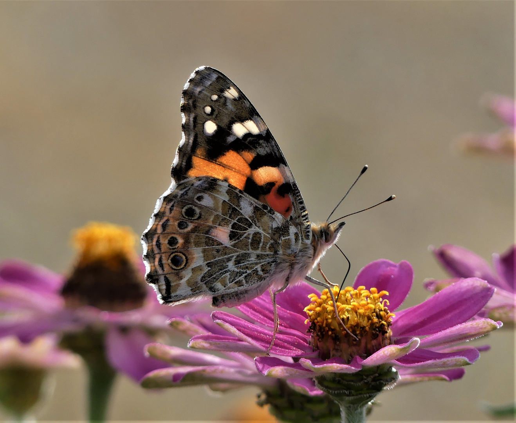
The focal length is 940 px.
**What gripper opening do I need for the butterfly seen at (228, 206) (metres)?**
0.028 meters

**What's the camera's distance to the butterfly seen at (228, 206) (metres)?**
0.141 meters

